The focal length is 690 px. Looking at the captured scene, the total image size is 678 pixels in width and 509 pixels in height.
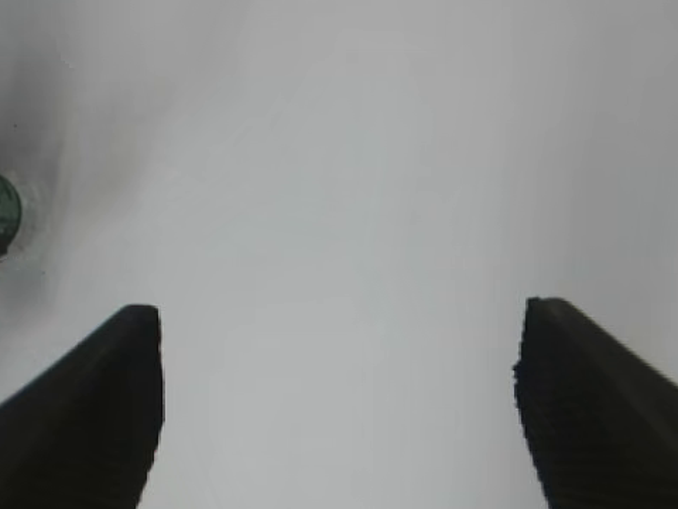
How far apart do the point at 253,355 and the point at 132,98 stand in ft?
0.57

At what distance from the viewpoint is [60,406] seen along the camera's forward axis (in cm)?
8.7

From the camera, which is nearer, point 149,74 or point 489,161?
point 489,161

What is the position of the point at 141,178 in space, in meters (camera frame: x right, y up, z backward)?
(-0.120, 0.046, -0.422)

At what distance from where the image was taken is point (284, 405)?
402 millimetres

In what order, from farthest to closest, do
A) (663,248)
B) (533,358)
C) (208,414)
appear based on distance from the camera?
(208,414) > (663,248) > (533,358)

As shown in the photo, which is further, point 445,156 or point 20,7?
point 20,7

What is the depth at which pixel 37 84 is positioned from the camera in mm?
436

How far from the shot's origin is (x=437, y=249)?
0.39m

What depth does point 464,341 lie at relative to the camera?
0.39 meters

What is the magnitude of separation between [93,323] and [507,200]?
0.25 meters

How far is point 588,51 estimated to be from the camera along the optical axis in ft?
1.24

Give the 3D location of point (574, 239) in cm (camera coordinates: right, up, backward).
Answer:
(12.8, 0.8, -37.6)

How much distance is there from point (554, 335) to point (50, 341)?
1.266ft

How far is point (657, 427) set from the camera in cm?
8.0

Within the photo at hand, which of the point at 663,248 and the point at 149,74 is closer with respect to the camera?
the point at 663,248

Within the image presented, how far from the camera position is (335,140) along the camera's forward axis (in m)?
0.40

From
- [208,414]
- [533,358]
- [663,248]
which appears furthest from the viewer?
[208,414]

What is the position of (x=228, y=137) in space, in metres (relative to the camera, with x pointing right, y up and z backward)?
(-0.067, 0.070, -0.413)

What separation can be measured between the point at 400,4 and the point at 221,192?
153mm

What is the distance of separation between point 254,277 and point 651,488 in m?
0.34

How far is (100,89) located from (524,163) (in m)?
0.26

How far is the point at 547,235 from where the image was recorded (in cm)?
37.9
